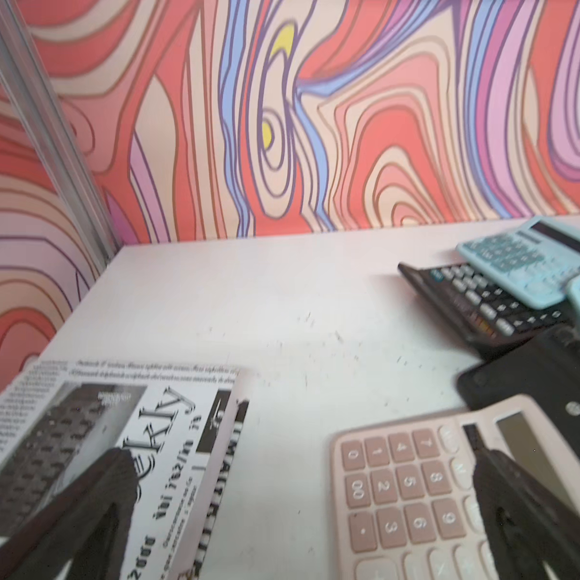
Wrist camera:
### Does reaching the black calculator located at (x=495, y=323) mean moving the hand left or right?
right

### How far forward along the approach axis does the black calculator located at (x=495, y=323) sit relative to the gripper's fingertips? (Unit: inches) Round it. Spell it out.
eight inches

